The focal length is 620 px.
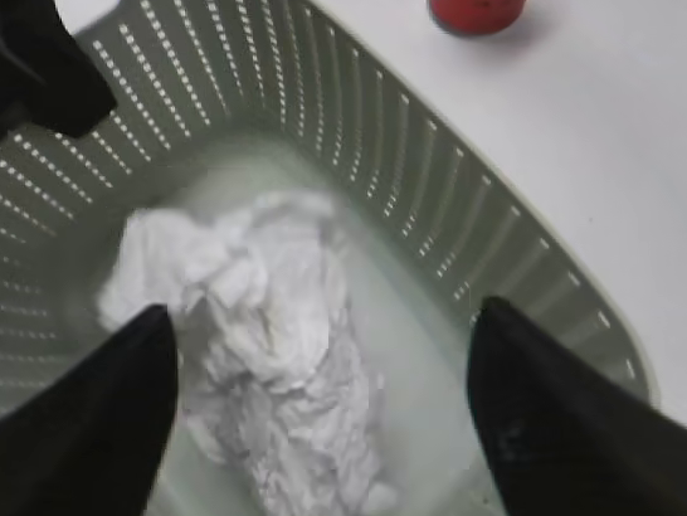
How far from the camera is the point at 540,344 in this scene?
0.101 meters

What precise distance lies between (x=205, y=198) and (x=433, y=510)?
175 millimetres

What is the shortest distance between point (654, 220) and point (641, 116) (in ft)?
0.193

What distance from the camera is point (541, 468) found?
0.092 m

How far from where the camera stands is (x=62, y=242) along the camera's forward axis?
0.934 feet

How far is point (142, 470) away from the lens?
10.5cm

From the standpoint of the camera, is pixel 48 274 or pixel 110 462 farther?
pixel 48 274

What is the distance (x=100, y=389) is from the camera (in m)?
0.088

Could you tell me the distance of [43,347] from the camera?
267mm

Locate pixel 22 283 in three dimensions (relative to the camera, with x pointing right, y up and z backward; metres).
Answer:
(-0.140, -0.011, -0.268)

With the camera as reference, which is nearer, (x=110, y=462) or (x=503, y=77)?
(x=110, y=462)

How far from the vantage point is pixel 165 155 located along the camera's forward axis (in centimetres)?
30.6

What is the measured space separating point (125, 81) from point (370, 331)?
15.3 centimetres

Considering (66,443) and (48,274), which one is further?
(48,274)

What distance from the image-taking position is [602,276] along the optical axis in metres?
0.280

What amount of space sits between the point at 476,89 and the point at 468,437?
0.177 meters

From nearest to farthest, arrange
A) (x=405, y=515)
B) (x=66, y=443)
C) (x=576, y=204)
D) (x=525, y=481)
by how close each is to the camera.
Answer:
(x=66, y=443), (x=525, y=481), (x=405, y=515), (x=576, y=204)

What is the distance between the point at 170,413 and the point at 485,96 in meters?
0.258

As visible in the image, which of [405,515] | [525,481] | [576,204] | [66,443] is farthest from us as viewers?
[576,204]

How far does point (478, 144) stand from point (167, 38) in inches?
6.20

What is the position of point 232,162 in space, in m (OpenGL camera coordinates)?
(-0.057, 0.049, -0.315)

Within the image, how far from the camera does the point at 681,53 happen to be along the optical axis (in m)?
0.323

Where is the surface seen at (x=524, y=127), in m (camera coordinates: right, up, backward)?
(0.092, 0.066, -0.314)
